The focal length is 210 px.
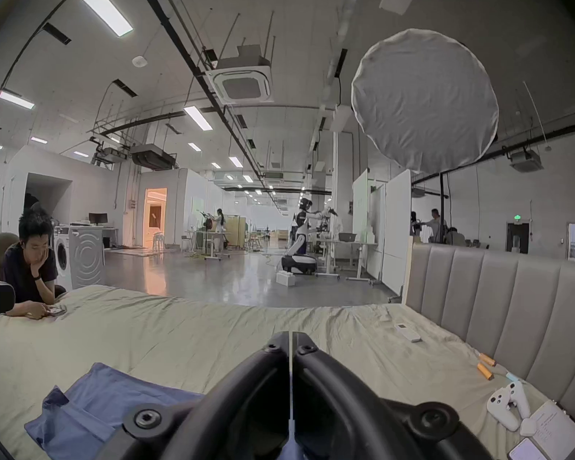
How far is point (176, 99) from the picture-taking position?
437.6 centimetres

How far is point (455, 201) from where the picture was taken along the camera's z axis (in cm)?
607.6

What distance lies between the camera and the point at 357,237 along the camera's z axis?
12.917ft

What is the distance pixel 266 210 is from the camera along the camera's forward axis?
7121 mm

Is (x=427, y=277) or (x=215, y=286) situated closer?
(x=427, y=277)

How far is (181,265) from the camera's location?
4340 mm

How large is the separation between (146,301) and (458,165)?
1.82 meters

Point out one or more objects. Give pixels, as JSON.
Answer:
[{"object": "white game controller", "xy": [504, 411]}, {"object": "shirt", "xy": [93, 405]}, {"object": "padded headboard", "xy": [509, 299]}]

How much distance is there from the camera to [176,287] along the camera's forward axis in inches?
106.98

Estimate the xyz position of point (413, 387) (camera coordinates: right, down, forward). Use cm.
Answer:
(31.9, 39.0, 35.0)

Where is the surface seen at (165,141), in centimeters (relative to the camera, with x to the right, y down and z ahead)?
(-426.0, -314.9, 602.2)

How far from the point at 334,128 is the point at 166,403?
17.695 feet

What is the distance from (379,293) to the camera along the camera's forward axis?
9.295 feet

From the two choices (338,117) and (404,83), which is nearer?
(404,83)

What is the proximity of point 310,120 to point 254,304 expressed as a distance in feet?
20.02

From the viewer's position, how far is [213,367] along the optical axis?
1.477 feet

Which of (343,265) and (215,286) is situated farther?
(343,265)

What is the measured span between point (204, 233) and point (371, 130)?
18.380ft
